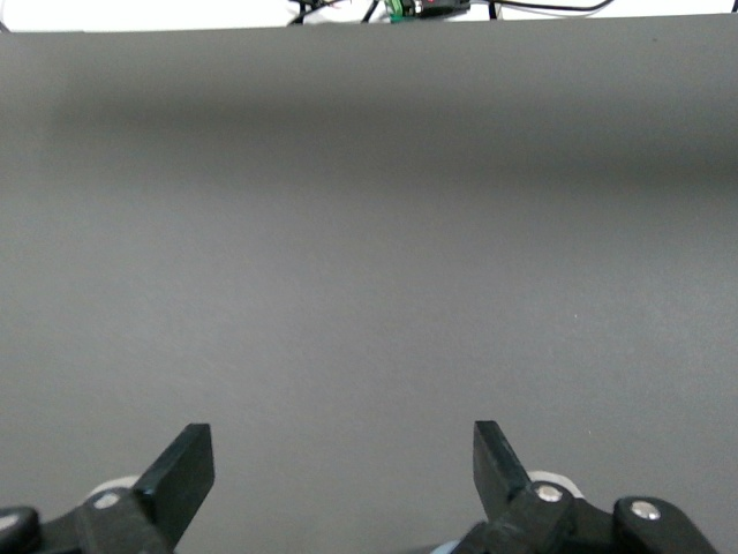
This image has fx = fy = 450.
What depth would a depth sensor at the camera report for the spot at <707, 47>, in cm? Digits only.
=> 44.1
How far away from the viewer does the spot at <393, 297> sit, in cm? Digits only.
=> 36.3
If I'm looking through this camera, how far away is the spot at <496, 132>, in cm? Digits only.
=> 41.4
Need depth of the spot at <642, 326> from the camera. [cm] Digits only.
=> 35.0
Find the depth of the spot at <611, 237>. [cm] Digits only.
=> 37.6
